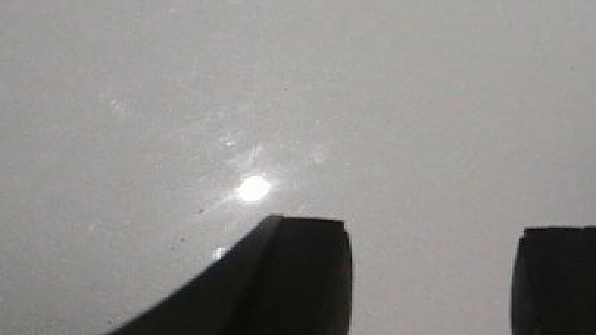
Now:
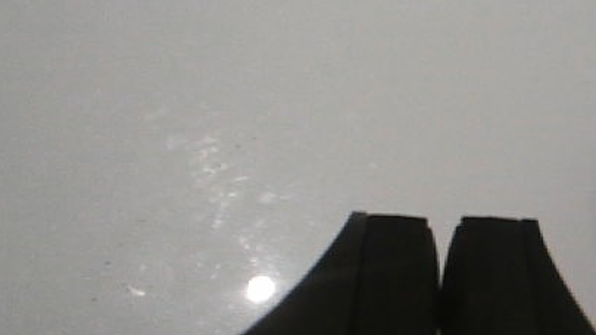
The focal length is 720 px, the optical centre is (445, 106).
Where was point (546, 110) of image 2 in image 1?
[531, 110]
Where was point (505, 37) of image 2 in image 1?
[479, 21]
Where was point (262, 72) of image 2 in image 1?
[219, 104]
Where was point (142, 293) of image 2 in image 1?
out of view
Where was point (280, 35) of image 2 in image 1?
[232, 53]
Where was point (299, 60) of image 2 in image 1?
[257, 83]
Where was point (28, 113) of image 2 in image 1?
out of view
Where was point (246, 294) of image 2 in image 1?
out of view
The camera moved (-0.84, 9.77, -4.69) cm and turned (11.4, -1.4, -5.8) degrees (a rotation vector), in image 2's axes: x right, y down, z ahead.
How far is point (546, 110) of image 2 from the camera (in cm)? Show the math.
In image 1: (531, 110)
Lens distortion: small
With the camera's turn undone = (531, 110) rotated by (-11.4, 1.4, 5.8) degrees = (543, 265)
Disparity in y = 265 - 110 = 155 px
Pixels from centre = 265 - 106 = 159 px
Depth = (focal length * move down - pixels from centre * move ahead) / disparity = (720 * 9.77 - 159 * (-4.69)) / 155 = (7034.4 - (-745.71)) / 155 = 7780.11 / 155 = 50.2 cm
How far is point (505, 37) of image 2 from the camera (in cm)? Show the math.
In image 1: (479, 21)
Lens distortion: small
With the camera's turn undone = (479, 21) rotated by (-11.4, 1.4, 5.8) degrees = (498, 169)
Disparity in y = 169 - 37 = 132 px
Pixels from centre = 169 - 106 = 63 px
Depth = (focal length * move down - pixels from centre * move ahead) / disparity = (720 * 9.77 - 63 * (-4.69)) / 132 = (7034.4 - (-295.47)) / 132 = 7329.87 / 132 = 55.5 cm
